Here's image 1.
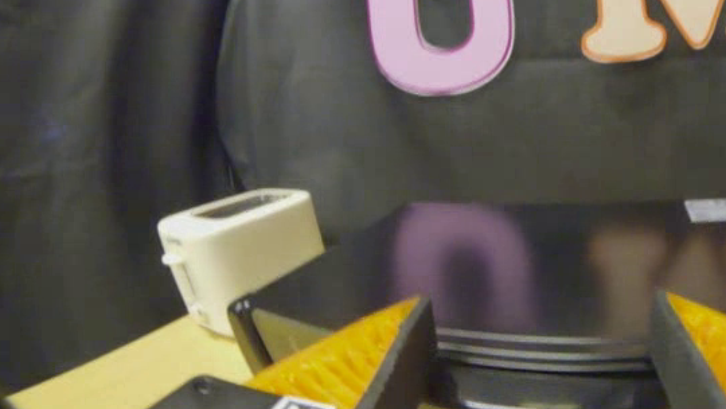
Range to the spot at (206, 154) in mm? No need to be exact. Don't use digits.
nine hundred thirteen millimetres

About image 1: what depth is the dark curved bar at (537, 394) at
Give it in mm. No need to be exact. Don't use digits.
one hundred thirty-nine millimetres

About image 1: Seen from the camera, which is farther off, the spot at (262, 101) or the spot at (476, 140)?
the spot at (262, 101)

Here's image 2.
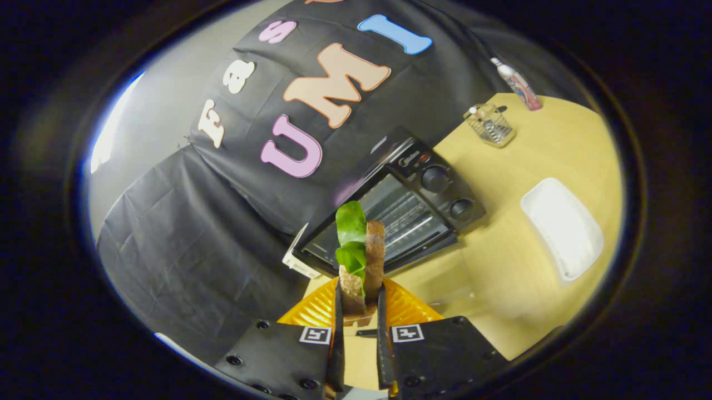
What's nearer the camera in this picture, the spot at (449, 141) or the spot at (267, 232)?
the spot at (449, 141)

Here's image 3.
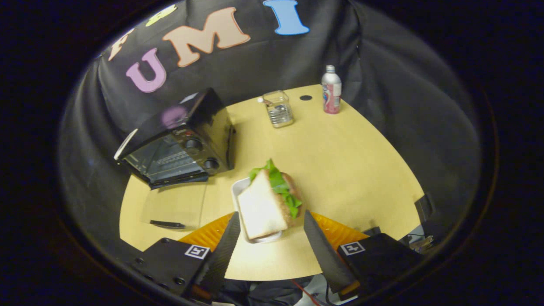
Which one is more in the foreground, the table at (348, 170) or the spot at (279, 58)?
the table at (348, 170)

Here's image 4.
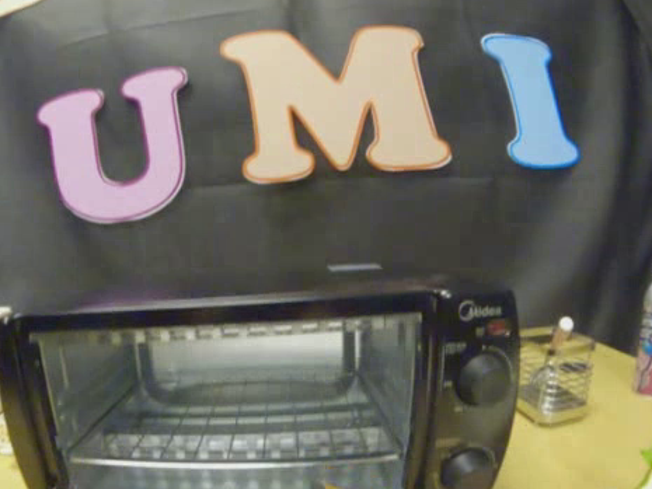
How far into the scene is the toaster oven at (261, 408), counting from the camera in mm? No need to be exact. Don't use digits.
four hundred twenty-three millimetres

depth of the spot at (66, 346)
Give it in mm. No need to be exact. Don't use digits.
two hundred seventy-eight millimetres

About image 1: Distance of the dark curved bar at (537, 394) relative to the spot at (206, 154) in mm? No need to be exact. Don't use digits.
eight hundred ninety-two millimetres

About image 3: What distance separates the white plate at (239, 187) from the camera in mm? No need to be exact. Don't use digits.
two hundred ninety-two millimetres

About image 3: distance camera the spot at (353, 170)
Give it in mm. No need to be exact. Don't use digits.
three hundred eleven millimetres

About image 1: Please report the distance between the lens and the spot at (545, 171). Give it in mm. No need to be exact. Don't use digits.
six hundred six millimetres

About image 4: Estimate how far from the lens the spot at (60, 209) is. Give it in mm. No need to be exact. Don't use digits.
seven hundred fifty-seven millimetres

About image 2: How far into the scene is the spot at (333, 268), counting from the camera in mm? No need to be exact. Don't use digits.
three hundred sixty millimetres

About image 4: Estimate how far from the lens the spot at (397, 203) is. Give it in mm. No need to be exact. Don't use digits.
seven hundred eighty-four millimetres

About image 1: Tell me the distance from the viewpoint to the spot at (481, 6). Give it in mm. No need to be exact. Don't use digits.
five hundred seventy-three millimetres

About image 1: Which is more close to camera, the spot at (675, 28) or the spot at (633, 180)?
the spot at (675, 28)

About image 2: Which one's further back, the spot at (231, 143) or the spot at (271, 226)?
the spot at (271, 226)

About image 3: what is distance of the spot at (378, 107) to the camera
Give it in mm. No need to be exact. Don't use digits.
six hundred twenty-four millimetres

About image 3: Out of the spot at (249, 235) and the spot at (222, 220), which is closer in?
the spot at (222, 220)

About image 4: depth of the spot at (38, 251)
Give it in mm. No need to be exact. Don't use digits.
seven hundred forty-nine millimetres

